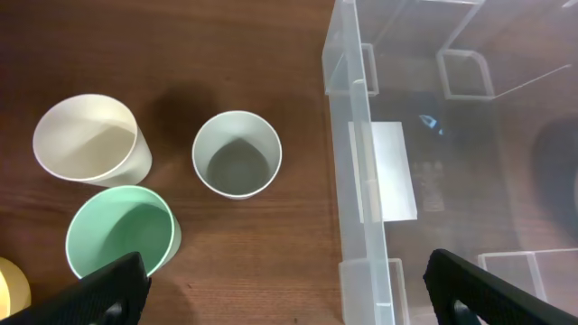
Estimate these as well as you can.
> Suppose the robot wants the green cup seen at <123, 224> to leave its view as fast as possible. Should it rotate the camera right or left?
right
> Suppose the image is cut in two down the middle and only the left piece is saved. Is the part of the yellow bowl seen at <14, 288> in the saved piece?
yes
